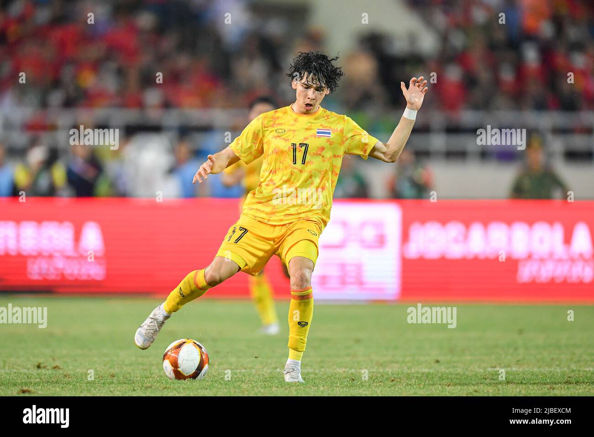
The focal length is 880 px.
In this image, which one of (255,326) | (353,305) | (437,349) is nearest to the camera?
(437,349)

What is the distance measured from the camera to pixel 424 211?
14.5 metres

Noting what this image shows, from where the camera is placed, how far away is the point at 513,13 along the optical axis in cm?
2112

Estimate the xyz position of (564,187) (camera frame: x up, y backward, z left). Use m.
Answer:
(0.54, -15.15, -4.59)

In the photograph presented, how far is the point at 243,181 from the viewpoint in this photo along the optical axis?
10.8 m

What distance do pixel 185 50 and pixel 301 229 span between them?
15.0 m

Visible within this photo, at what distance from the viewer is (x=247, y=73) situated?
20359 millimetres

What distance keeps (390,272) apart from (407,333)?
354 centimetres

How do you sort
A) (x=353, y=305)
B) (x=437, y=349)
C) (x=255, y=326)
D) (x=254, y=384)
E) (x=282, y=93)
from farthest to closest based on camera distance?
(x=282, y=93), (x=353, y=305), (x=255, y=326), (x=437, y=349), (x=254, y=384)

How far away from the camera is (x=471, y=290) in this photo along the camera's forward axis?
14.3 m

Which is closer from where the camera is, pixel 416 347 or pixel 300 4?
pixel 416 347

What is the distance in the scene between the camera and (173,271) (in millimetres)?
14469

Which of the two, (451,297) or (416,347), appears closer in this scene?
(416,347)

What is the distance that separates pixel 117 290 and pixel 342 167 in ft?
15.8

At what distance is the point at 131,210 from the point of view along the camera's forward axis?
14586 millimetres

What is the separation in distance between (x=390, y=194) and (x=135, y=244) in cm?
495

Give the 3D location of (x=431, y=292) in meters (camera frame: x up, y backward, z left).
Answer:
(-1.21, -14.33, -2.18)

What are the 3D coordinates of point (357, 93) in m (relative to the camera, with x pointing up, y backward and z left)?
(2.80, -19.80, -1.35)

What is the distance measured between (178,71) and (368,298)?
348 inches

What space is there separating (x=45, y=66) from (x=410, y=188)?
29.5ft

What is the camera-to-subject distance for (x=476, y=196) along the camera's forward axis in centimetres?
1833

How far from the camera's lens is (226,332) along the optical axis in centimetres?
1073
